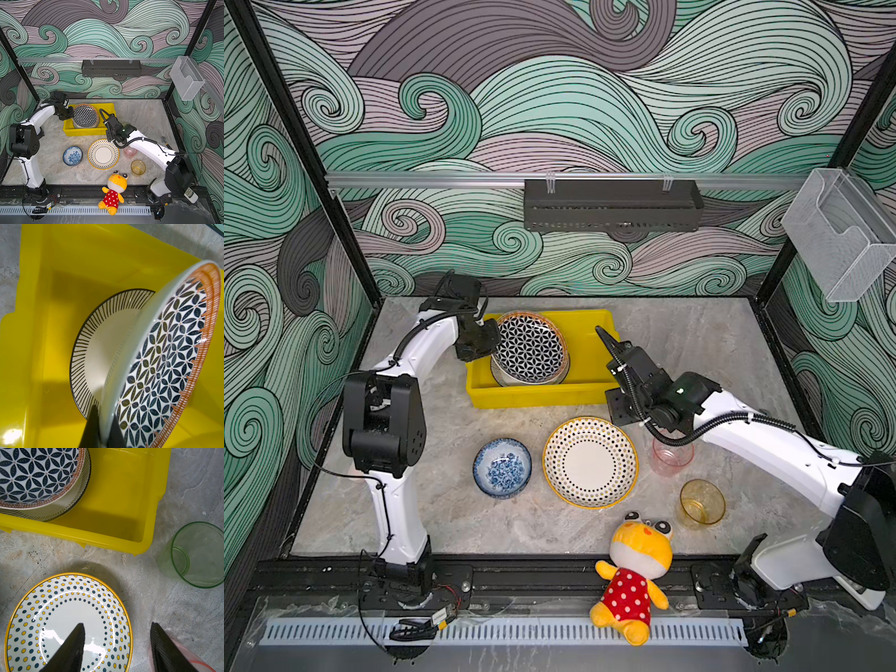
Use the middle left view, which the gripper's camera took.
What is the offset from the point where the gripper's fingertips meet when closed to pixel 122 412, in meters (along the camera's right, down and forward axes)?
(0.020, 0.022, 0.040)

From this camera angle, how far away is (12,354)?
0.077 meters

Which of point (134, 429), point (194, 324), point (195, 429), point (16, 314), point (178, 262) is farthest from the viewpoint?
point (195, 429)

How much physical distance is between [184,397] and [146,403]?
0.244 ft

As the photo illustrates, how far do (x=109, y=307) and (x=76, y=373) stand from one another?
3.56 inches

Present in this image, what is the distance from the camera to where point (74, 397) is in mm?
148

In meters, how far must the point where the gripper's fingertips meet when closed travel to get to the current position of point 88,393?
0.091

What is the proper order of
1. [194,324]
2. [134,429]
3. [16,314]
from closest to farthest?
[16,314] → [134,429] → [194,324]

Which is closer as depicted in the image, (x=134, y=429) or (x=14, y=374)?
(x=14, y=374)

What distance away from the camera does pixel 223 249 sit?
314mm

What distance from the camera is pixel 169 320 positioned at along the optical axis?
5.75 inches

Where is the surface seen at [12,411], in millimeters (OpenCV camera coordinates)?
(-69, 49, 80)

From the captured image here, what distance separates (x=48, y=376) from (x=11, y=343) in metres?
0.111

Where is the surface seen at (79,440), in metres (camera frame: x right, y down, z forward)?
(-0.046, 0.138, 0.171)

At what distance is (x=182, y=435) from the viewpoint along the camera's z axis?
0.219 metres

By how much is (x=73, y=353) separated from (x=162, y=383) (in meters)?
0.136

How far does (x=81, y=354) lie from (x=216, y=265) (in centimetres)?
15.8

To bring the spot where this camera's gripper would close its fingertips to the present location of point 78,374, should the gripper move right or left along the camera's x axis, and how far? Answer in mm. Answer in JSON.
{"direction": "left", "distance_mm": 34}

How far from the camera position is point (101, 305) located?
0.494ft

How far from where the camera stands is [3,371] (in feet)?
0.249

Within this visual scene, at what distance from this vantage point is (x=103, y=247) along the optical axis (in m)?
0.116

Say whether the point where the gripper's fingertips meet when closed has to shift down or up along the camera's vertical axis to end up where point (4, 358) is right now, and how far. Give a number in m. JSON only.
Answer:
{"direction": "up", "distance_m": 0.040}

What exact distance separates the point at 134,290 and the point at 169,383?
13.9 centimetres

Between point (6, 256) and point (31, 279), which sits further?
point (6, 256)

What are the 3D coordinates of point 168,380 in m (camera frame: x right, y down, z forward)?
(0.084, 0.062, 0.196)

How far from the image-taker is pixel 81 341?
152 millimetres

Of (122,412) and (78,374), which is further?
(78,374)
